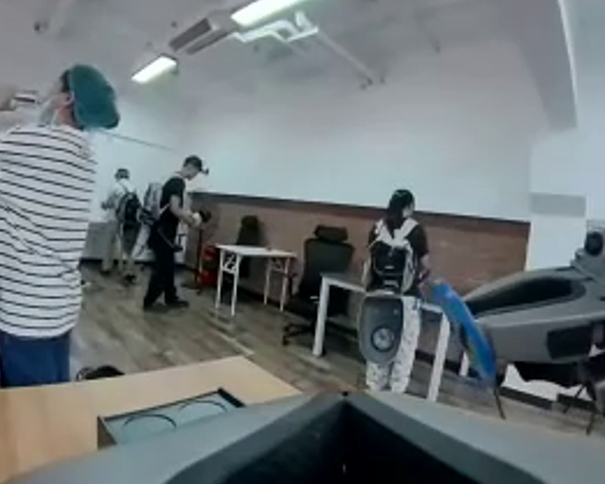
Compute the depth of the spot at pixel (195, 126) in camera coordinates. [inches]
Estimated at 233 in.
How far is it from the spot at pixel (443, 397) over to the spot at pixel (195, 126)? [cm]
approx 560 cm
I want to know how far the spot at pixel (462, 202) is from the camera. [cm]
About 302 cm from the camera.
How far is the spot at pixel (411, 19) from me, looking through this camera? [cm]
Maybe 290 cm.
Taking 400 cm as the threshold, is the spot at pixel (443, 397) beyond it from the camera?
No.
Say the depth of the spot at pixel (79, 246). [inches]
That's 46 in.
